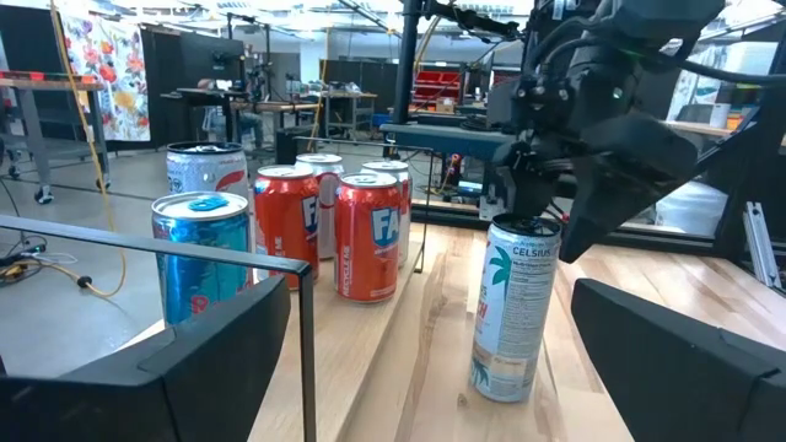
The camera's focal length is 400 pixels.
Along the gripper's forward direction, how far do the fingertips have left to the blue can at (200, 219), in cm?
10.9 cm

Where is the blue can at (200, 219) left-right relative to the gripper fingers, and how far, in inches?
left by 4.7 in

